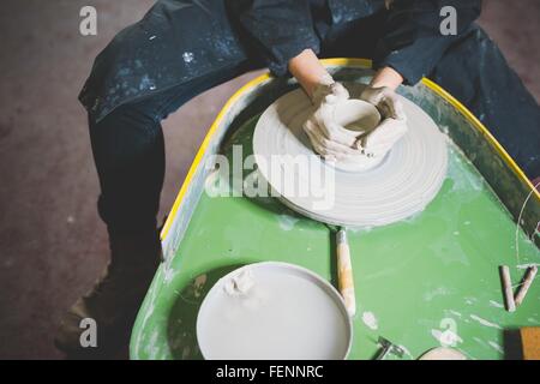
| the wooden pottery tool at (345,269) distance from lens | 105.7 centimetres |
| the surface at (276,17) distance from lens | 131.8 centimetres |
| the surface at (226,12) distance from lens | 141.7 centimetres |
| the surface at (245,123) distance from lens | 126.5 centimetres |
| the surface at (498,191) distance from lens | 116.5 centimetres |
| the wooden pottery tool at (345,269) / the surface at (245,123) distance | 35.5 centimetres |
